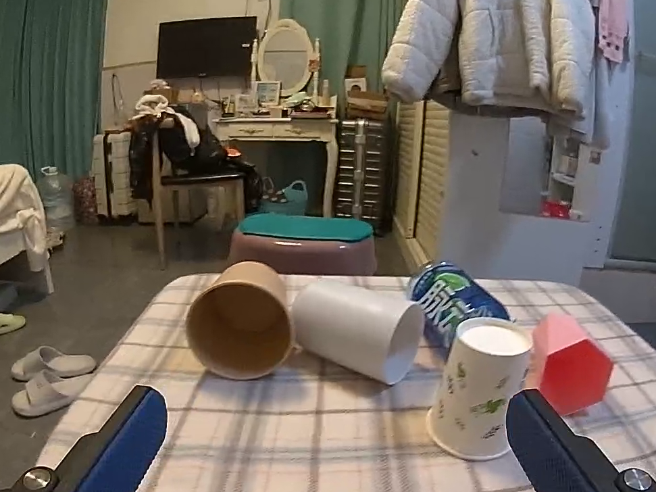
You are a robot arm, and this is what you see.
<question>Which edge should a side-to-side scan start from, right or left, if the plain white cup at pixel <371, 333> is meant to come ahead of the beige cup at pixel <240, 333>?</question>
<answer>Right.</answer>
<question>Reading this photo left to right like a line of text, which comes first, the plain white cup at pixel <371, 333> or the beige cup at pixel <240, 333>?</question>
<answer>The beige cup.</answer>
